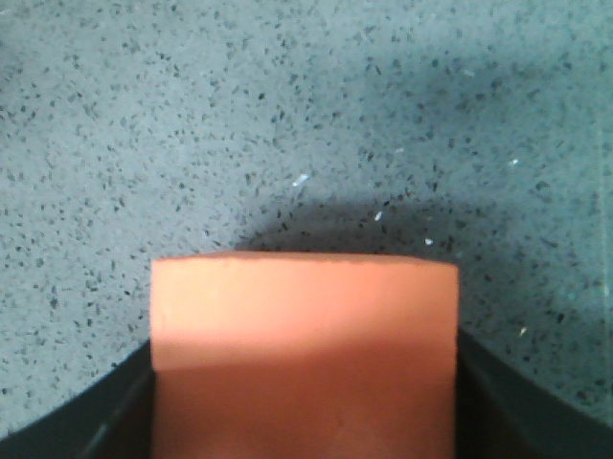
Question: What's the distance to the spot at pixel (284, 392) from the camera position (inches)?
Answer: 3.5

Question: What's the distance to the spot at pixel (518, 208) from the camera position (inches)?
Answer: 5.9

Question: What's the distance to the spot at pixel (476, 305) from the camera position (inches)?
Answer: 5.8

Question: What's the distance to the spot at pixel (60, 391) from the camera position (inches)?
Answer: 6.2

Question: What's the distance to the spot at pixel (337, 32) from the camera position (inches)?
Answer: 6.4

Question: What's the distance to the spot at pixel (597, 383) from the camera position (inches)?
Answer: 5.6

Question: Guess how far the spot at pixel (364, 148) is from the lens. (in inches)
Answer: 6.2

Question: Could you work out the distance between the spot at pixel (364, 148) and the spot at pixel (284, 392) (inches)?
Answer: 3.6

